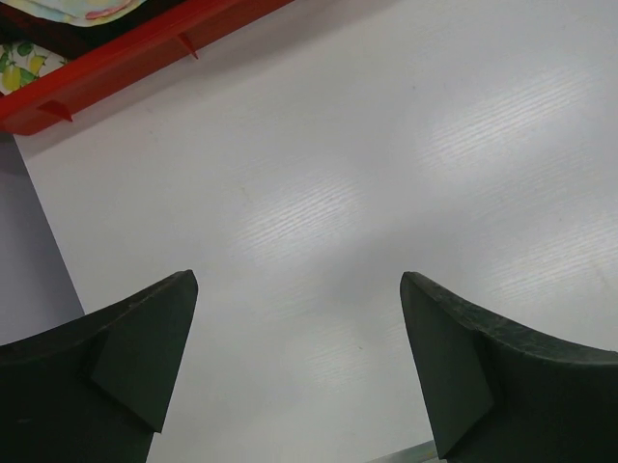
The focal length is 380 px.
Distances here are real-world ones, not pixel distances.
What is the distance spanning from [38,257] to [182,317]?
34.1cm

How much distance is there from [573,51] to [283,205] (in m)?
0.29

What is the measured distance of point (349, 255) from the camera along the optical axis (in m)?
0.36

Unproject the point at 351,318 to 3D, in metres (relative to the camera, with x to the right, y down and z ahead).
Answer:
(0.038, 0.078, 0.360)

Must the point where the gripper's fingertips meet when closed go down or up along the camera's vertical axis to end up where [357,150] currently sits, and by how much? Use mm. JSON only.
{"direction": "up", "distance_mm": 97}

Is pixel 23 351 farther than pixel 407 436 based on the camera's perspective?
No

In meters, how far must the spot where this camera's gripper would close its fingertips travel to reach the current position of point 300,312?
0.22

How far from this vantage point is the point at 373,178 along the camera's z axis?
353mm

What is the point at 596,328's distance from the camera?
0.33 m

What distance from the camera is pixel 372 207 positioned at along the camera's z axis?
354mm

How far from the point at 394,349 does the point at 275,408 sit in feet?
0.43

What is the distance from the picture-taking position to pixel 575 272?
33.4 centimetres

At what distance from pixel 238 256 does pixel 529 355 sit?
325 mm

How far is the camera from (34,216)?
0.40 m

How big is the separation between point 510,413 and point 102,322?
9.1 cm

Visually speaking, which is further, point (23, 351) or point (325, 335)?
point (325, 335)

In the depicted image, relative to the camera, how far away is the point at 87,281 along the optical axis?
1.271 feet

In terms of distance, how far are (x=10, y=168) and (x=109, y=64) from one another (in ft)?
0.59

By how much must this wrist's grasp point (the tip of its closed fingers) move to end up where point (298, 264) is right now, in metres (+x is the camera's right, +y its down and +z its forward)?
(-0.007, 0.011, 0.214)

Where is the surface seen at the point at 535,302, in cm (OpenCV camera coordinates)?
(20.2, 5.9, 33.8)

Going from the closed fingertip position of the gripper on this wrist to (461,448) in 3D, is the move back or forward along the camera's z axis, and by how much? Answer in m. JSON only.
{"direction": "back", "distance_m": 0.059}

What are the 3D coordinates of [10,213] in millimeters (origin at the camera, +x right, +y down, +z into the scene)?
(-303, -23, 375)

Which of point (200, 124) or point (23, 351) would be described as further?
point (200, 124)

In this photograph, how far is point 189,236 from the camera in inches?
14.73

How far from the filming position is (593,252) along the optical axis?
0.33 metres
